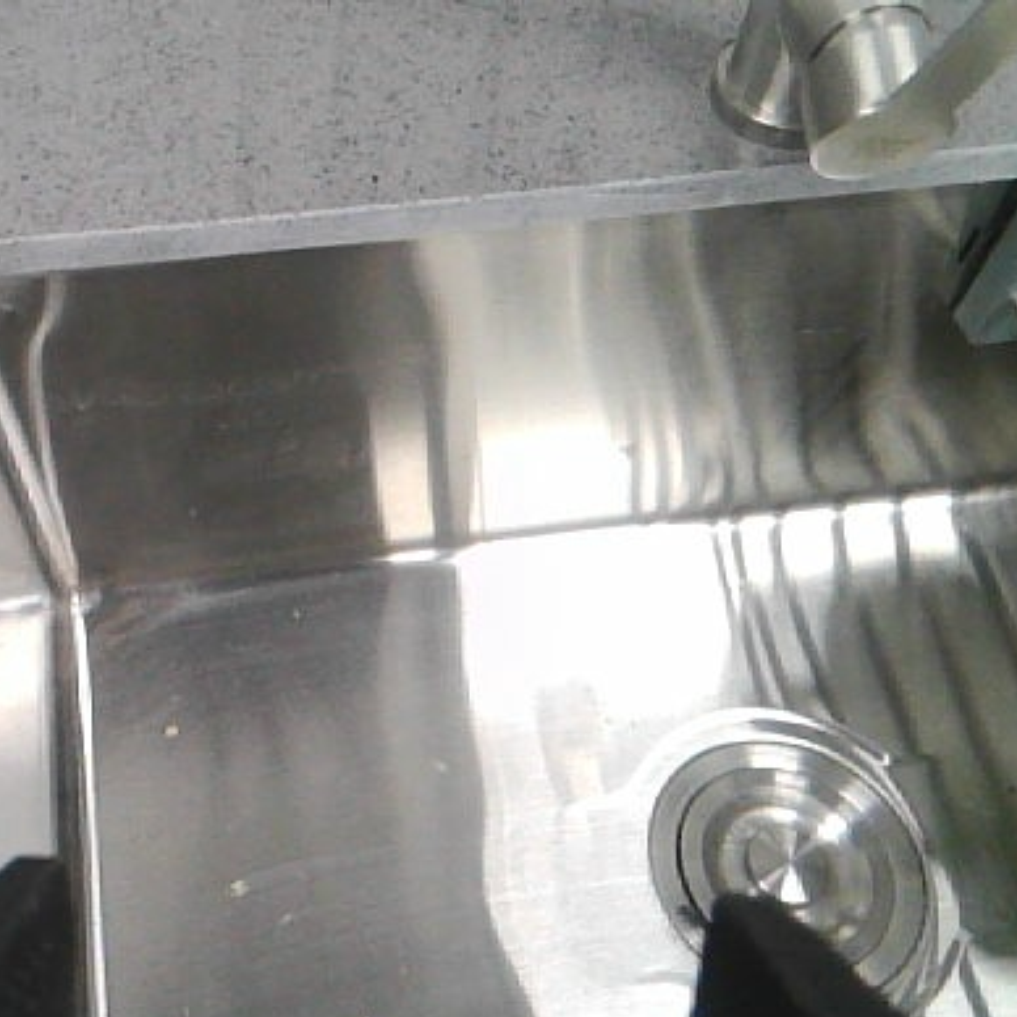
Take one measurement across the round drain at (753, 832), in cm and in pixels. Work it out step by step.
Actual size ≈ 12.2 cm
Opposite edges: (644, 801), (946, 888)
Apparent size = √((946 - 644)² + (888 - 801)²) = 314 px
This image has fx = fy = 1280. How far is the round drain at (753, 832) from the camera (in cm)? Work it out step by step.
Depth = focal length · actual size / apparent size = 1280 · 12.2 / 314 = 49.7 cm
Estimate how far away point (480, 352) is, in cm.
46.9
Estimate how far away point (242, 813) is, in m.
0.511
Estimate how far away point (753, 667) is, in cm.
55.9
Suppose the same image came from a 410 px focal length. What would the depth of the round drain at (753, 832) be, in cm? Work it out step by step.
Depth = focal length · actual size / apparent size = 410 · 12.2 / 314 = 15.9 cm
